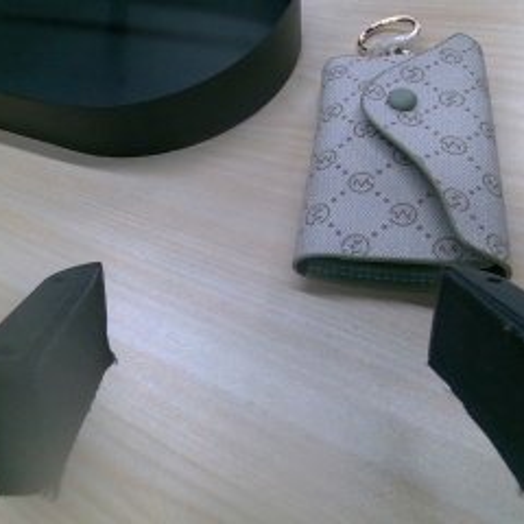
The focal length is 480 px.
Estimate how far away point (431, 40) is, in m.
0.225
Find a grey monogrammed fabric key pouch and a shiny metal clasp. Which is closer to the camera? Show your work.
Grey monogrammed fabric key pouch: at (402, 217), depth ≈ 15.0 cm
Shiny metal clasp: at (396, 40), depth ≈ 21.4 cm
Depths: 15.0 < 21.4
Closer to the camera: grey monogrammed fabric key pouch
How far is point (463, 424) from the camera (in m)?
0.134
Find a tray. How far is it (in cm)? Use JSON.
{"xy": [105, 77], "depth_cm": 25.0}
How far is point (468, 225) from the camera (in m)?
0.137
